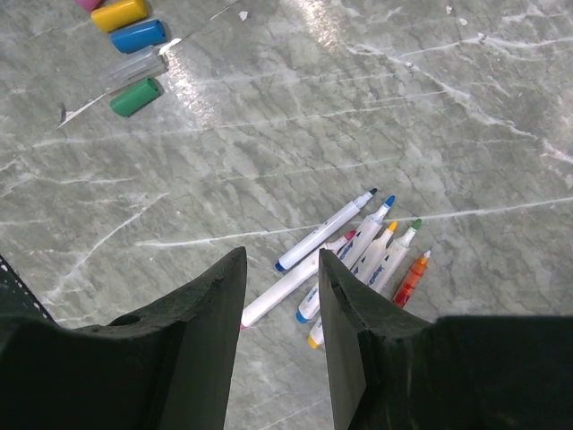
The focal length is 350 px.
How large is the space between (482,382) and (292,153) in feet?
0.69

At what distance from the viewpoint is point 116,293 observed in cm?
27.4

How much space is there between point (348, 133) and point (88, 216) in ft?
0.65

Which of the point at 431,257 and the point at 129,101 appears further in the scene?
the point at 431,257

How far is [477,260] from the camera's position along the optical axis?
0.24 metres

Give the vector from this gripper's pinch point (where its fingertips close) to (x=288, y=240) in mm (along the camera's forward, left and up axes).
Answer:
(101, -2, -1)

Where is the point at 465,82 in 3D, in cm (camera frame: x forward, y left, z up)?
(21.3, -10.5, 7.9)

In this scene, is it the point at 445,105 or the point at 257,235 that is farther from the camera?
the point at 257,235

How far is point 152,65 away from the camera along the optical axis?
0.22m

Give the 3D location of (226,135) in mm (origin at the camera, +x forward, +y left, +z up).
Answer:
(233, 44, 51)

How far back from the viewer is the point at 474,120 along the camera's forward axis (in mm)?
218

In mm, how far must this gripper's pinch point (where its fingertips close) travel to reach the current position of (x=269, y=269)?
111

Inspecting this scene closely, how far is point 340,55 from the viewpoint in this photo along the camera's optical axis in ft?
0.70

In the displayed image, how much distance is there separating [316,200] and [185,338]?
6.90 inches

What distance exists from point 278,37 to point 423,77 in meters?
0.09

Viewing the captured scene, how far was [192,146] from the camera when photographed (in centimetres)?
23.7

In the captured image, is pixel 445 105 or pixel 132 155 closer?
pixel 445 105

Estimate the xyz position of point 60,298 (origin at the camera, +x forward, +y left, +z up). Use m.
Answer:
(0.280, 0.187, -0.069)

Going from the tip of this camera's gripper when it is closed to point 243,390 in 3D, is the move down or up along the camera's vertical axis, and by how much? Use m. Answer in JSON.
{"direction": "down", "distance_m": 0.128}

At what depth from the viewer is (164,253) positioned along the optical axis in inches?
10.27

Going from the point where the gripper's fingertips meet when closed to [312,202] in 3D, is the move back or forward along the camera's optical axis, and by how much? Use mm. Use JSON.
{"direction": "forward", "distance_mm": 92}

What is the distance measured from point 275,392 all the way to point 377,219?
6.67 inches

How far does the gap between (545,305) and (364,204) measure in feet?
0.50

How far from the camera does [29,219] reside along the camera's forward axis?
26.3 centimetres

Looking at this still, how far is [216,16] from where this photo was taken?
0.700 ft
